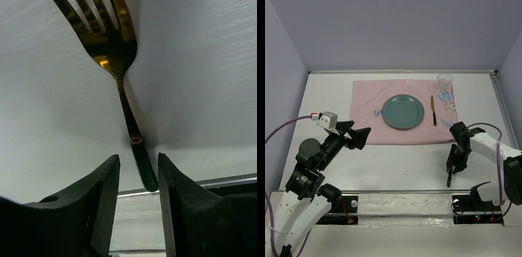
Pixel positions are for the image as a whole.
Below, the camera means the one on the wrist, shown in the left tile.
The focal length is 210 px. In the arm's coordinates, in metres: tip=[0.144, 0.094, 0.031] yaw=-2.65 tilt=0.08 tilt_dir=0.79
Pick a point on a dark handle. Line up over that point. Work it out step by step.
Dark handle: at (144, 166)
Going straight down, the gripper lands at: (139, 151)
Error right in the image ≈ 0.003 m
Error up in the image ≈ -0.018 m
Image right, in the arm's axes = (cos(yaw), sin(yaw)) = (cos(-2.65), sin(-2.65)) = (-0.882, -0.472)
Image up, in the arm's axes = (-sin(yaw), cos(yaw)) = (0.472, -0.882)
Move = error right * image right + error up * image up = 0.003 * (-0.882, -0.472) + (-0.018) * (0.472, -0.882) = (-0.011, 0.014) m
Target = tip + move = (0.144, 0.094) + (-0.011, 0.014) = (0.133, 0.108) m
Distance to move = sqrt((-0.011)^2 + 0.014^2) = 0.018 m
Already lined up (within 0.02 m)? 0.018 < 0.02, so yes
